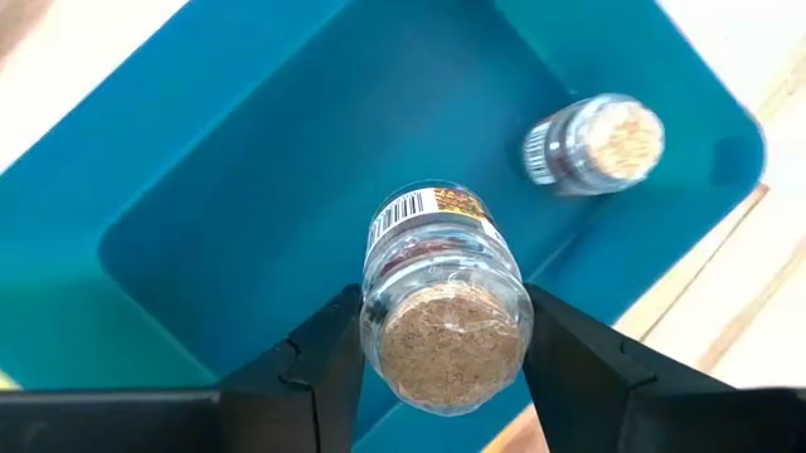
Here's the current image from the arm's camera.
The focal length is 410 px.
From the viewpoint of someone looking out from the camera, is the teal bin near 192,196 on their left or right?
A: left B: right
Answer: A
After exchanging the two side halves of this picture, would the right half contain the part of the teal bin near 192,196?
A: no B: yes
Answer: B
